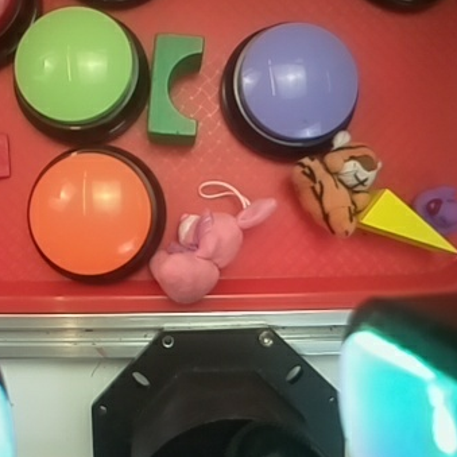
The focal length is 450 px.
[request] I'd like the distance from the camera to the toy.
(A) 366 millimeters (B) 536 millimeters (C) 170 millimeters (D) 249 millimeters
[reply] D
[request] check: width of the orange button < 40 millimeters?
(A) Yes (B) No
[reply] B
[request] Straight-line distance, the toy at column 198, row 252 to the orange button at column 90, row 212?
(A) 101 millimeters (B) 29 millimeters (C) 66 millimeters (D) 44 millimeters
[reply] C
